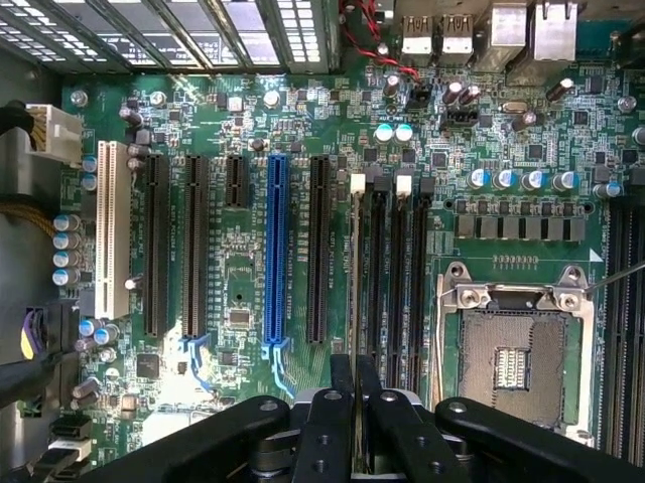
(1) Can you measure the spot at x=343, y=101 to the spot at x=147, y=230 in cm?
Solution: roughly 11.6 cm
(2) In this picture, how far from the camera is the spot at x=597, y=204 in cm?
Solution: roughly 19.0 cm
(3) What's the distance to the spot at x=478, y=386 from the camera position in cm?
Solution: roughly 19.3 cm
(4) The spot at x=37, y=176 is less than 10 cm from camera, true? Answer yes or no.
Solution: no
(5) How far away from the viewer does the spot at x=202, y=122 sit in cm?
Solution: roughly 20.0 cm
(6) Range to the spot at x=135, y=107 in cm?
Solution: roughly 20.1 cm
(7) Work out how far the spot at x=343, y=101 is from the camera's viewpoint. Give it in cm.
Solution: roughly 19.6 cm
